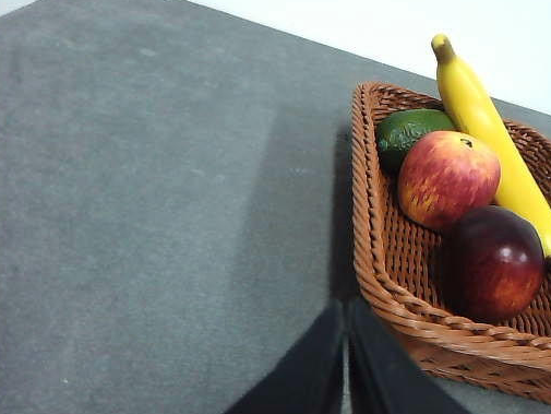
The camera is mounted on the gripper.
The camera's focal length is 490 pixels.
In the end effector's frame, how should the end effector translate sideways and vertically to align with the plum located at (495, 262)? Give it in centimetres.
Aligning the claw with the plum located at (495, 262) in the gripper's frame takes 8.1 cm to the right and 5.9 cm down.
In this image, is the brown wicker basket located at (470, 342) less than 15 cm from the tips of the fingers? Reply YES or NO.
YES
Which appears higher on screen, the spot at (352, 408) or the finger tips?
In the picture, the finger tips appear higher than the spot at (352, 408).
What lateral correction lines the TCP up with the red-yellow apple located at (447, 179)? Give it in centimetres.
Roughly 6.7 cm to the right.
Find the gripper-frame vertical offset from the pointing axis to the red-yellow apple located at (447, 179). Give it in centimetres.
The up/down move of the end effector in its own frame that lines it up with the red-yellow apple located at (447, 179) is 3.6 cm down.
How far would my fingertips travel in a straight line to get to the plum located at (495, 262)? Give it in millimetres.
It measures 169 mm.
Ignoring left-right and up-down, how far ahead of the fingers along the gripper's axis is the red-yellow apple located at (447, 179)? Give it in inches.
The red-yellow apple located at (447, 179) is 8.3 in ahead.
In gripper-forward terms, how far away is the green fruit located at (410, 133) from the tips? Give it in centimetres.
Close to 28.2 cm.
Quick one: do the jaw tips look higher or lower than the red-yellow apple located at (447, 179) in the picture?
The jaw tips are lower in the picture.
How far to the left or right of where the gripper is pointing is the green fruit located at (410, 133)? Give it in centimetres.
Roughly 5.0 cm to the right for the green fruit located at (410, 133).
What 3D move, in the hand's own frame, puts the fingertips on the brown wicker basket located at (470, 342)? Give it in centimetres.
The TCP reaches the brown wicker basket located at (470, 342) after a tool-frame translation of 5.2 cm to the right, 6.3 cm down and 7.3 cm forward.
